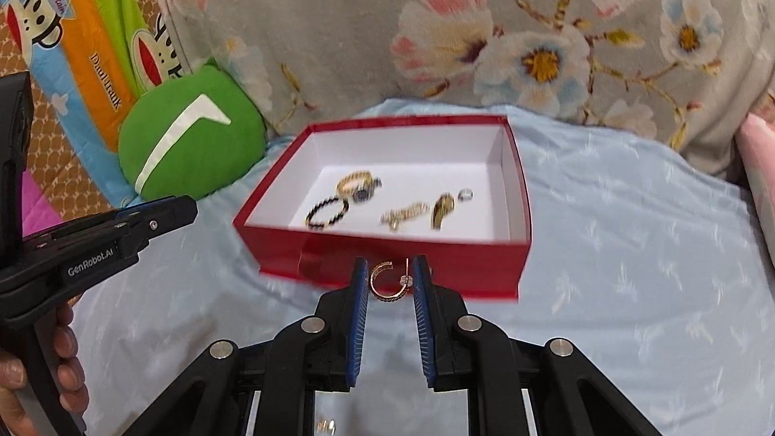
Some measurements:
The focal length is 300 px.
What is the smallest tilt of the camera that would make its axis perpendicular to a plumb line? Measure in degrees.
about 40°
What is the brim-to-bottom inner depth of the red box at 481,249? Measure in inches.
about 3.4 inches
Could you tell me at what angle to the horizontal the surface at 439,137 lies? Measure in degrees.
about 86°
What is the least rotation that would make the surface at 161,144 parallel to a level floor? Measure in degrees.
about 60°
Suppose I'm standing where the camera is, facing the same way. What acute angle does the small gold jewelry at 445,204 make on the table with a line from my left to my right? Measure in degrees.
about 52°
